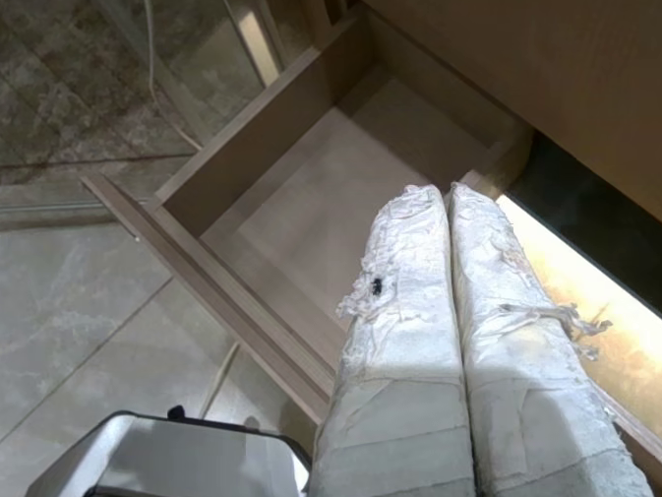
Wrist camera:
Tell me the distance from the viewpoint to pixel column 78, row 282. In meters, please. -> 1.202m
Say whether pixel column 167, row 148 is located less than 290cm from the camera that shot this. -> Yes
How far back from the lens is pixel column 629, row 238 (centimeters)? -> 83.5cm
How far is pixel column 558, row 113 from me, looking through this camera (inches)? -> 23.9in
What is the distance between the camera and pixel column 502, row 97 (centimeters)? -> 68.1cm
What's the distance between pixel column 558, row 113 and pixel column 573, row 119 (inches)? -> 0.8in
